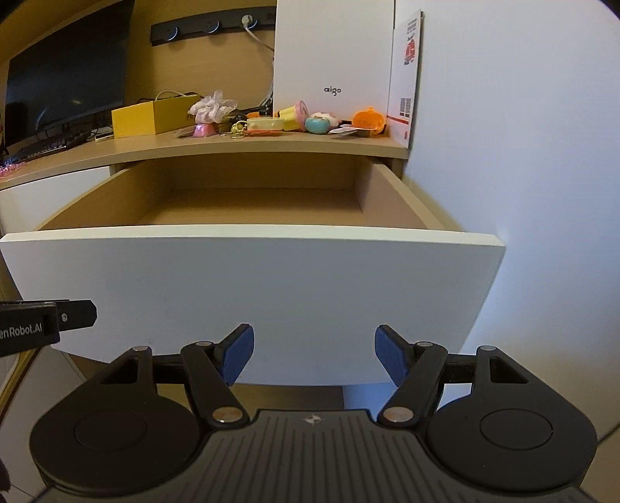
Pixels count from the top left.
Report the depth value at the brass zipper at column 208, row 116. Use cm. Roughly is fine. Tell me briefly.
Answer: This photo doesn't show any brass zipper.
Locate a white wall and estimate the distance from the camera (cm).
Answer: column 523, row 155, 15 centimeters
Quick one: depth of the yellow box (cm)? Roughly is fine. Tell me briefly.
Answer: It's 50 centimeters away.
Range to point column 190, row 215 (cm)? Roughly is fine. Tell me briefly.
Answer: That's 45 centimeters.
